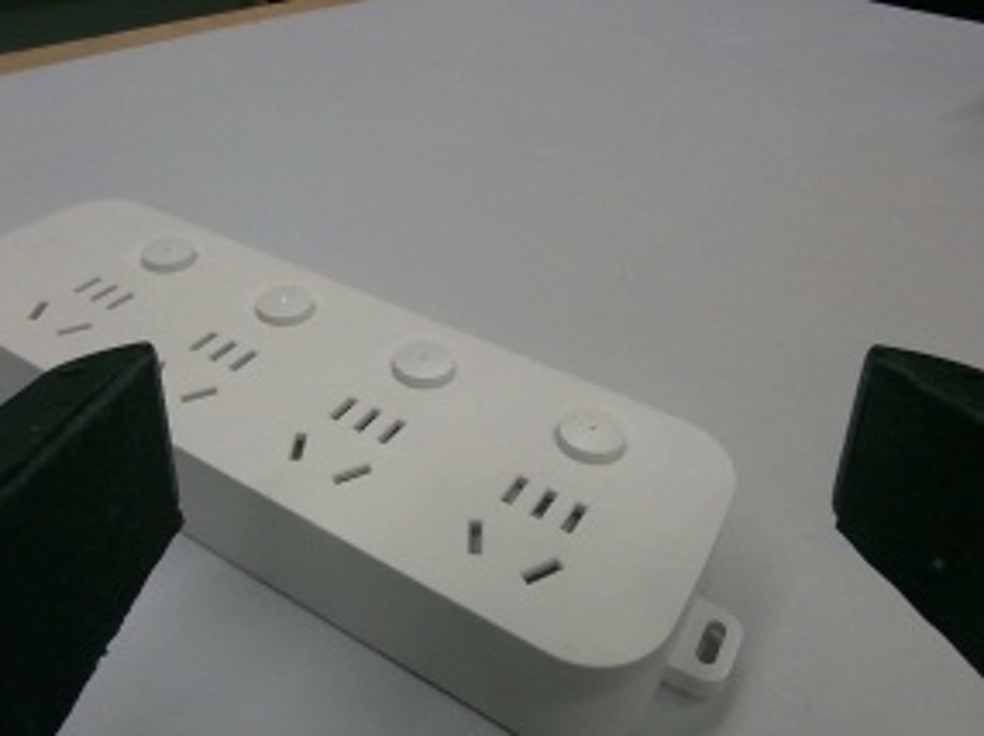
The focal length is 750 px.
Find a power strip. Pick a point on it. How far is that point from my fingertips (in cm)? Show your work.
Where the fingertips would meet: pixel (517, 426), depth ≈ 11.2 cm
Power strip: pixel (479, 507), depth ≈ 14.4 cm
Ahead = object depth - fingertip depth = 14.4 - 11.2 = 3.2 cm
Right of the fingertips ≈ -0.4 cm
Down from the fingertips ≈ 1.6 cm
Distance = sqrt(ahead^2 + right^2 + down^2) = sqrt(3.2^2 + (-0.4)^2 + 1.6^2) = 3.6 cm
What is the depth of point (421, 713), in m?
0.145
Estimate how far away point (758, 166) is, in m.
0.346
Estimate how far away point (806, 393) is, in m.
0.223
